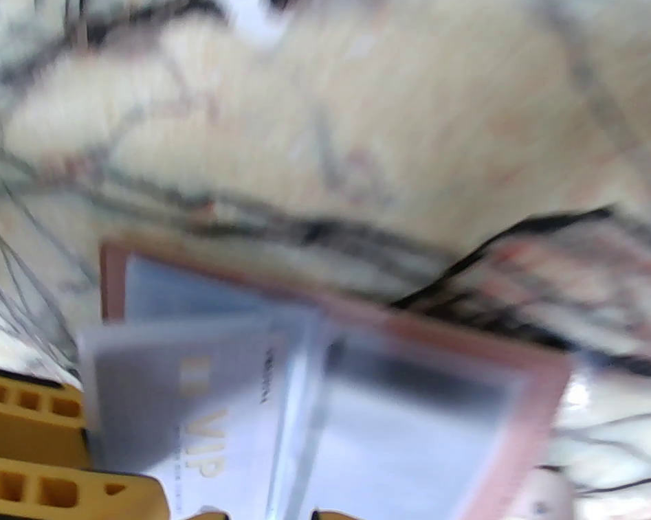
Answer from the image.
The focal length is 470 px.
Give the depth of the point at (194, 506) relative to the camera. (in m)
0.130
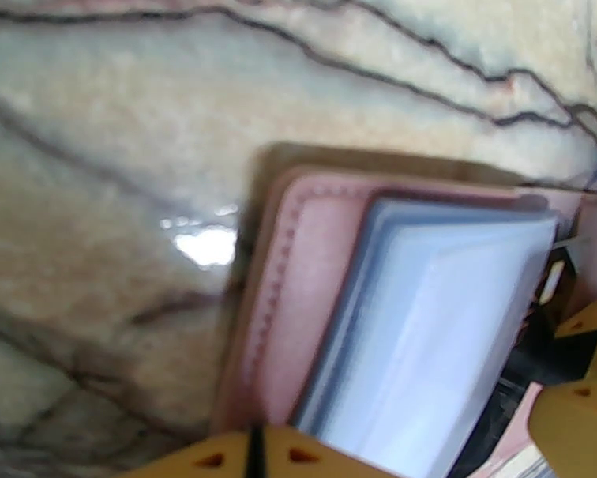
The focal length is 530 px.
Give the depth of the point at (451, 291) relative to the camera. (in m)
0.095
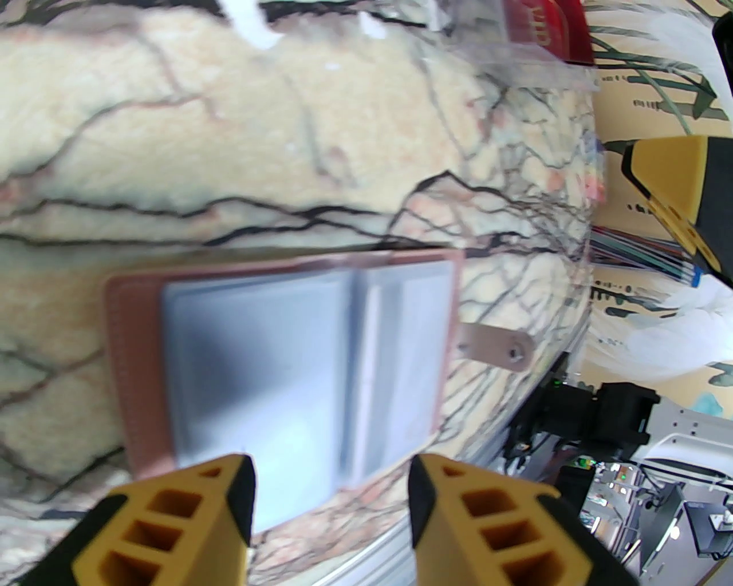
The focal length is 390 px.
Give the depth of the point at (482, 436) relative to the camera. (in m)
0.274
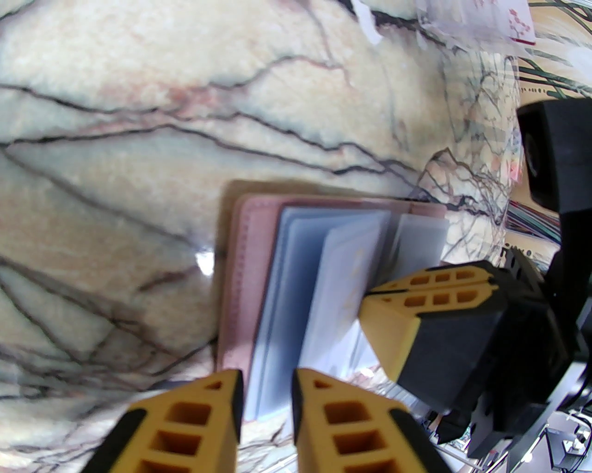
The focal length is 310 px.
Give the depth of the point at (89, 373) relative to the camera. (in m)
0.074
